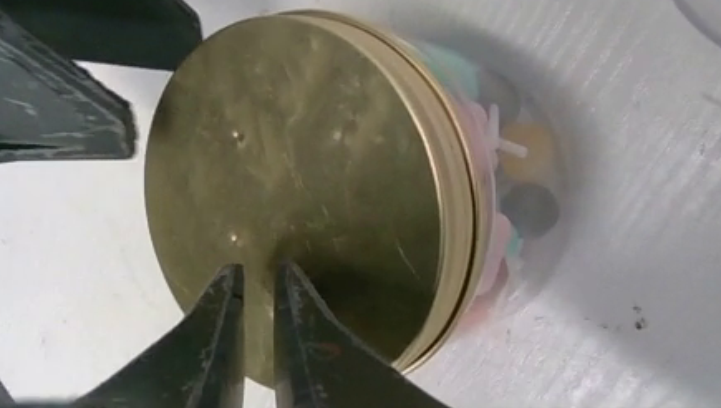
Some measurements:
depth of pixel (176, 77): 16 centimeters
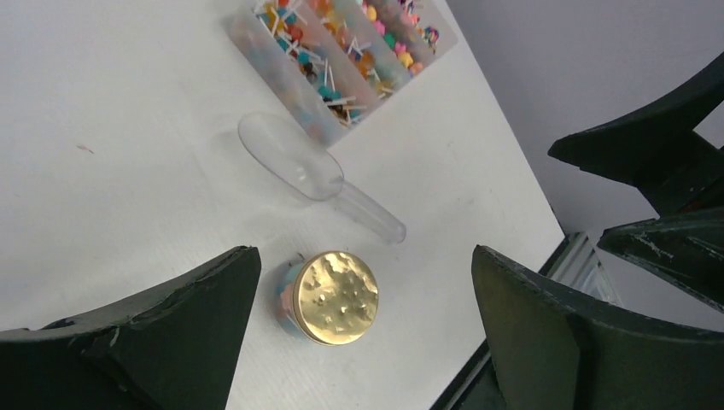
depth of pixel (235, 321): 12 centimeters
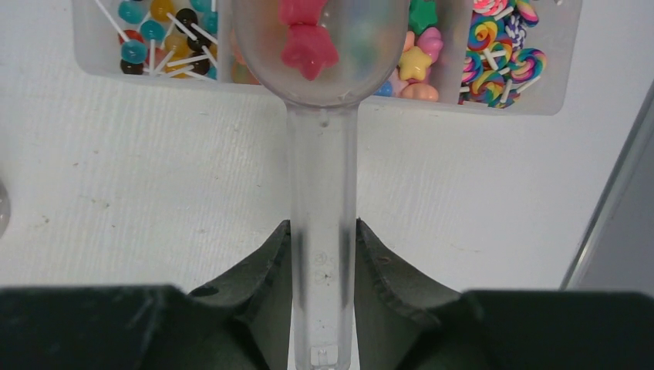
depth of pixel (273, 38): 10 centimeters
